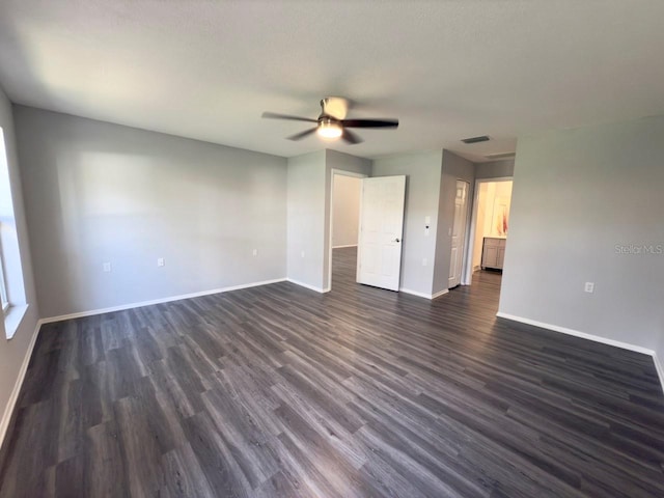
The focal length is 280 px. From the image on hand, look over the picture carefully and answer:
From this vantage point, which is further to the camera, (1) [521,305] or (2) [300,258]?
(2) [300,258]

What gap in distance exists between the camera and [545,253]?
3523 mm

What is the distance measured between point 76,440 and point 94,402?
1.26 feet

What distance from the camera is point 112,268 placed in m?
3.71

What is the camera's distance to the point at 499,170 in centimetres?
518

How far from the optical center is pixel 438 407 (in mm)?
2084

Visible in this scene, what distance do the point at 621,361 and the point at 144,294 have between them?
578 centimetres

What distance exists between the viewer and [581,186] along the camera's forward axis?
3236mm

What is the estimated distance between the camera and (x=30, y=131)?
10.1 ft

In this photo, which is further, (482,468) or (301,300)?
(301,300)

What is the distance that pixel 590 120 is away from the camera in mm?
2945

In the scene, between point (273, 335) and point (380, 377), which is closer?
point (380, 377)

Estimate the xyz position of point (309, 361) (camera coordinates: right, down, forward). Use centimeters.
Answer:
(-21, 108, 267)

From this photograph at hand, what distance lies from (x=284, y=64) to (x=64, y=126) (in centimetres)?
309

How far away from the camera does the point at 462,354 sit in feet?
9.41

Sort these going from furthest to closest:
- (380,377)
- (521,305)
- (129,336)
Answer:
(521,305) → (129,336) → (380,377)

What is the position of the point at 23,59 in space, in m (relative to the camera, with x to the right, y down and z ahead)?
(-2.20, -1.35, 1.98)

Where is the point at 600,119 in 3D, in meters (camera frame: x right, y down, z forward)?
(2.80, -1.35, 2.90)

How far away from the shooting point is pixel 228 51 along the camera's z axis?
6.00ft

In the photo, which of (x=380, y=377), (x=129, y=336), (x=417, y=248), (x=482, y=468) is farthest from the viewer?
(x=417, y=248)

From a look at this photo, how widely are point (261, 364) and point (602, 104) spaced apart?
389 cm

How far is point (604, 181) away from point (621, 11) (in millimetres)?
2402

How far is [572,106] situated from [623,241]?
1641mm
